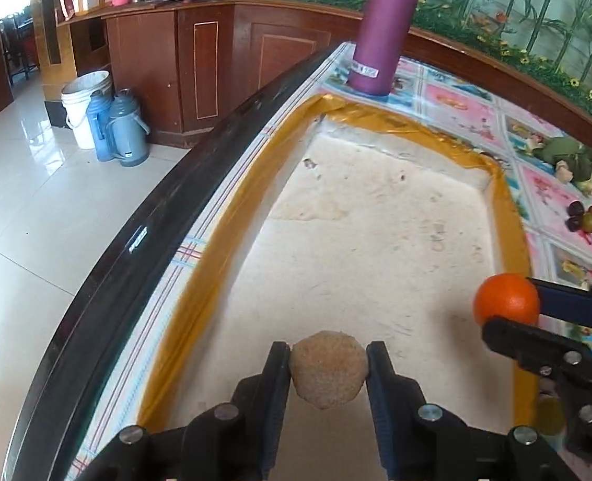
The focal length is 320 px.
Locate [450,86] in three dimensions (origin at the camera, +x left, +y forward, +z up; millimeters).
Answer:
(-254, 457, 270)

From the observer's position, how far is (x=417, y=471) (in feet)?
0.19

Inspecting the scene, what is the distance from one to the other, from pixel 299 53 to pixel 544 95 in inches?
40.38

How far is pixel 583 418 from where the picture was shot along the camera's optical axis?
0.06m

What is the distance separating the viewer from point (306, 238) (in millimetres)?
219

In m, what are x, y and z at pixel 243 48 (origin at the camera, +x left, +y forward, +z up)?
(0.243, 1.209, 0.835)

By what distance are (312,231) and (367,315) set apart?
70 mm

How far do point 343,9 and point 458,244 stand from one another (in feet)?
3.93

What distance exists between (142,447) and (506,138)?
53.5 centimetres

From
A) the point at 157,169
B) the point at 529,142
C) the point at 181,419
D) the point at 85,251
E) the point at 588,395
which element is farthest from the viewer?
the point at 157,169

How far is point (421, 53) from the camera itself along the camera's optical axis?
40.26 inches

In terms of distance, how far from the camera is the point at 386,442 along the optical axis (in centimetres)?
6.8

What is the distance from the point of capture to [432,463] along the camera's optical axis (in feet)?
0.18

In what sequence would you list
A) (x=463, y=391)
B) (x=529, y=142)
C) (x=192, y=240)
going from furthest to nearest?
(x=529, y=142), (x=192, y=240), (x=463, y=391)

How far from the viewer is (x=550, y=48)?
83.3 cm

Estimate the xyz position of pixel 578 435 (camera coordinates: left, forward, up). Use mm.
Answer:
(-89, 57, -61)

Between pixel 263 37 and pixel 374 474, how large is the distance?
56.17 inches

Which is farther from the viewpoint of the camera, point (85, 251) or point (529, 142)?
point (85, 251)

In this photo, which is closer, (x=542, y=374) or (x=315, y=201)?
(x=542, y=374)

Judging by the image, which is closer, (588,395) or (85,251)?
(588,395)

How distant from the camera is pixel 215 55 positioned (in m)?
1.21

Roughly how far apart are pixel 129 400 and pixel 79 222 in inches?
53.18

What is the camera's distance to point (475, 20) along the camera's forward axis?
0.90 meters
